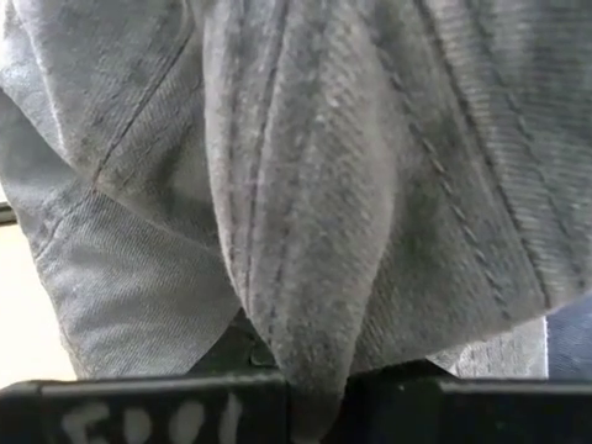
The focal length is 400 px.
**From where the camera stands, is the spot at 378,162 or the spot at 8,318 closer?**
spot at 378,162

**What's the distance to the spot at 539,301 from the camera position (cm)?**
7.0

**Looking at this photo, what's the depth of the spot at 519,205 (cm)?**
6.7

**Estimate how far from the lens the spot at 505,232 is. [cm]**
6.8

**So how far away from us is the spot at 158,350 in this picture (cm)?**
10.5

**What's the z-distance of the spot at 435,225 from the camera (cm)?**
6.9

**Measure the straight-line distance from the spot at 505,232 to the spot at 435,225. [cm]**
1.1

